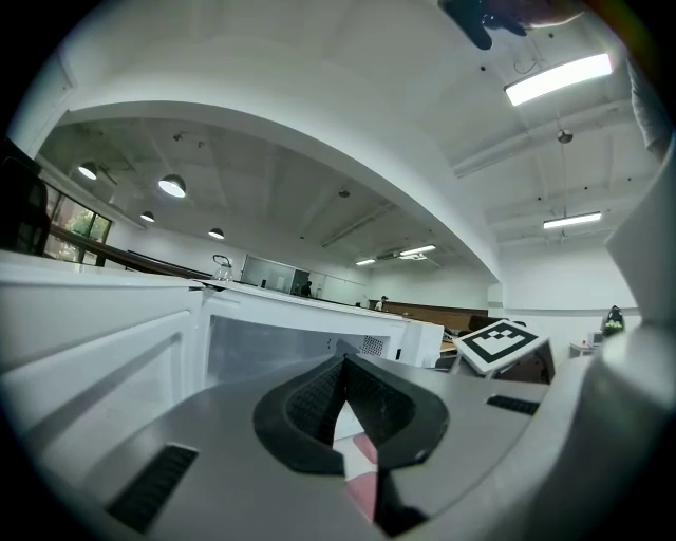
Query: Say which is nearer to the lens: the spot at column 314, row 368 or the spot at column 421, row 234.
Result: spot at column 314, row 368
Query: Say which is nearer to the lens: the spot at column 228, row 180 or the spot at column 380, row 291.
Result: spot at column 228, row 180
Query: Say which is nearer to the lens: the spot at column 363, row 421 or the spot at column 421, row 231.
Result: spot at column 363, row 421
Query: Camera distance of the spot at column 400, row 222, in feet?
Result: 12.2
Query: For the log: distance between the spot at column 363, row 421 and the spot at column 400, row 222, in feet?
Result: 13.6
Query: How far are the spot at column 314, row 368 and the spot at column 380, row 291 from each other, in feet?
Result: 18.9
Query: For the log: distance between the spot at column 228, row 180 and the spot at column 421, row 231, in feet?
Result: 16.3
